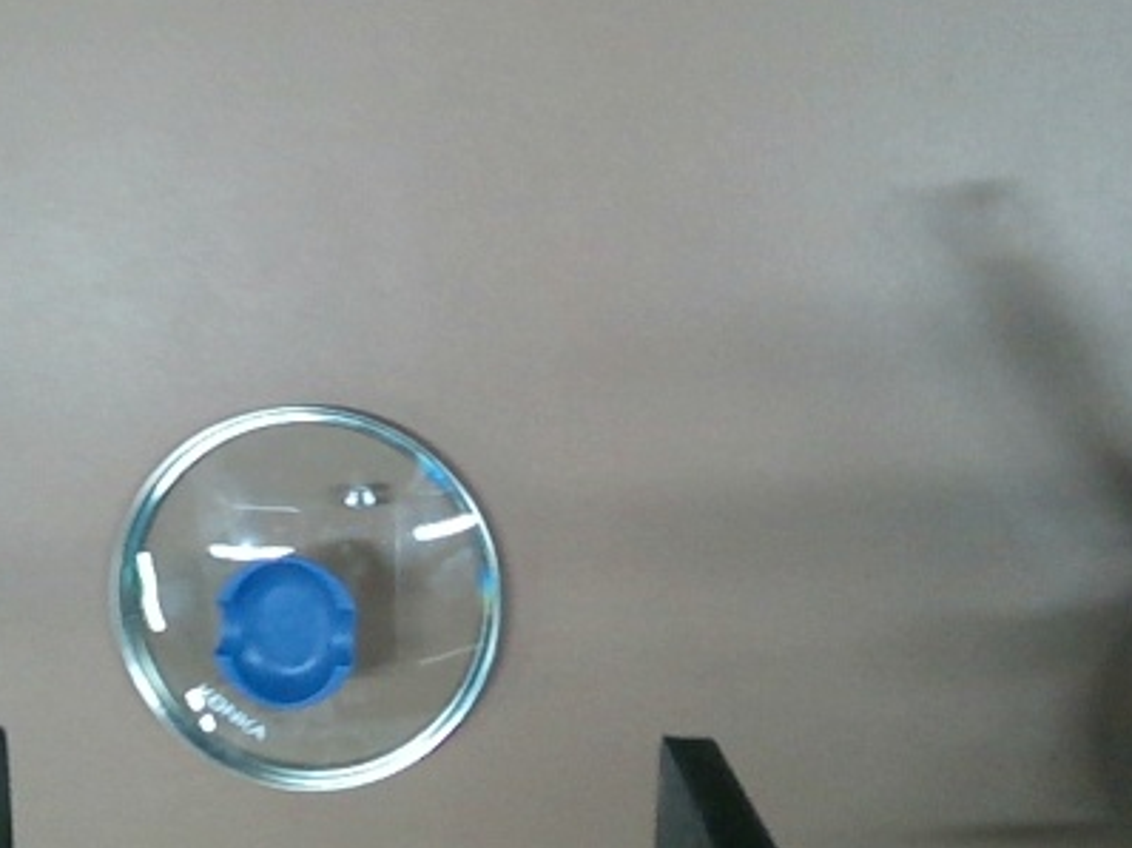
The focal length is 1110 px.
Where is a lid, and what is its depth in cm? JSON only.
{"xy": [314, 599], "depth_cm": 43.9}
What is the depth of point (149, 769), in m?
0.504
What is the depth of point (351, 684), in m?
0.494
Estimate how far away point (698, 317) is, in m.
0.472
